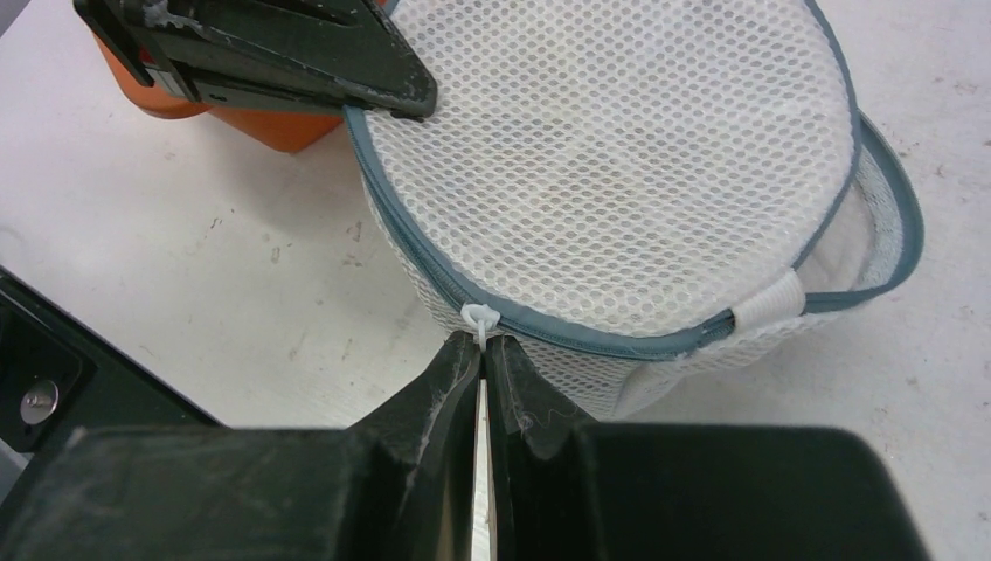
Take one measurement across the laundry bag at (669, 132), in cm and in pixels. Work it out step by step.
True size: about 15.6 cm
Edge pixels: (406, 267), (838, 47)
Size in pixels = sqrt((838 - 406)^2 + (267 - 47)^2) = 485 px
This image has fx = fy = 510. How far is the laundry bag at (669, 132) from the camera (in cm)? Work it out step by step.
Depth = focal length * true size / size in pixels = 510 * 15.6 / 485 = 16.4 cm
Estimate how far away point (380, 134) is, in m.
0.167
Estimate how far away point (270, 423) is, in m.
0.310
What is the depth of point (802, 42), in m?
0.162
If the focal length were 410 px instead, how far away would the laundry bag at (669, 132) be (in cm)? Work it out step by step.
Depth = focal length * true size / size in pixels = 410 * 15.6 / 485 = 13.2 cm
